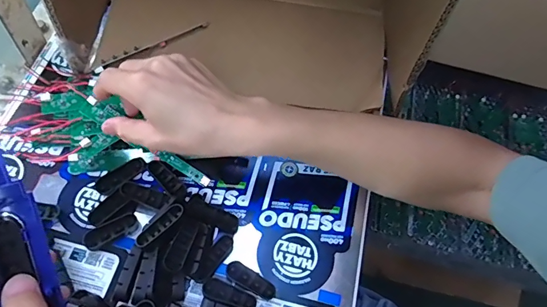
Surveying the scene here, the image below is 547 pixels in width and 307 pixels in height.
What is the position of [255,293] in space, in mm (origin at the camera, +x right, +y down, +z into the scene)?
(-16, 122, 354)

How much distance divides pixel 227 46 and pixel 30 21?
0.731ft

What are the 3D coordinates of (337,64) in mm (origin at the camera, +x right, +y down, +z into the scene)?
(82, -113, 520)

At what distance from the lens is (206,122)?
1.062 ft

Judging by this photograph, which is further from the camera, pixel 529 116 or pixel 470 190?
pixel 529 116

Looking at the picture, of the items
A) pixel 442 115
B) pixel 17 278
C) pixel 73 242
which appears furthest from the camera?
pixel 442 115

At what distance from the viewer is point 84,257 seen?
0.359 metres

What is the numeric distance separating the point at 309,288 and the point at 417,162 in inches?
5.75

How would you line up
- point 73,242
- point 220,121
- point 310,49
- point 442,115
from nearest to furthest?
1. point 220,121
2. point 73,242
3. point 310,49
4. point 442,115

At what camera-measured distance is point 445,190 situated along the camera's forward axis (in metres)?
0.352

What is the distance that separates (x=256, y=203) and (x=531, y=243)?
0.762 ft

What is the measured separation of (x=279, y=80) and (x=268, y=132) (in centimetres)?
22.7

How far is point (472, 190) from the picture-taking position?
0.347 meters

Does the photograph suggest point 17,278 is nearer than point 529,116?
Yes

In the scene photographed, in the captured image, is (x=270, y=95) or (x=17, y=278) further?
(x=270, y=95)

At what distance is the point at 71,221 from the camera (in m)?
0.373

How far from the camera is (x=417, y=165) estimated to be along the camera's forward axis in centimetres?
34.1

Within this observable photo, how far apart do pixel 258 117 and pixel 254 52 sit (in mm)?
236

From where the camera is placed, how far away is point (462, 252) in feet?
2.321

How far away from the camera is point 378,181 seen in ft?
1.174

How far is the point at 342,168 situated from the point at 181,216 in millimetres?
149

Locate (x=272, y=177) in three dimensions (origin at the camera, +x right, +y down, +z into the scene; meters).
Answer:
(-0.001, 0.024, 0.412)

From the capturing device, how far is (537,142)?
0.833 metres
